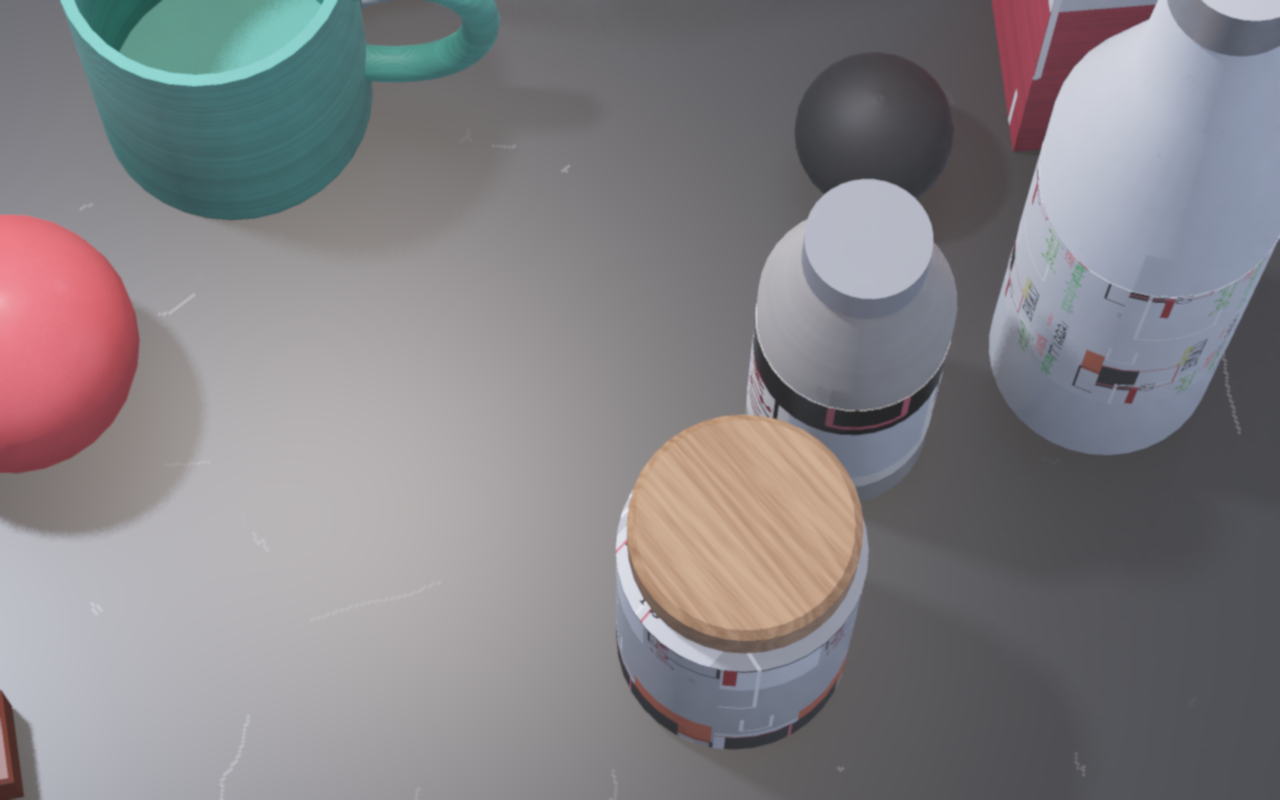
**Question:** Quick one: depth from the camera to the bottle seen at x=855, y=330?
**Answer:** ~0.803 metres.

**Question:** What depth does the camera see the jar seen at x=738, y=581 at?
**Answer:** ~0.787 metres.

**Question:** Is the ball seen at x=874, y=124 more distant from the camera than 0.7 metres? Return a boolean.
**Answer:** True

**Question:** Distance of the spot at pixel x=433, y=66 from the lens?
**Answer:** ~0.914 metres.

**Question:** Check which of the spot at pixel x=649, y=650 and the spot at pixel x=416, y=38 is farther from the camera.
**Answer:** The spot at pixel x=416, y=38.

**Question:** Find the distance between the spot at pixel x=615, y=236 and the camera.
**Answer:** ~0.926 metres.

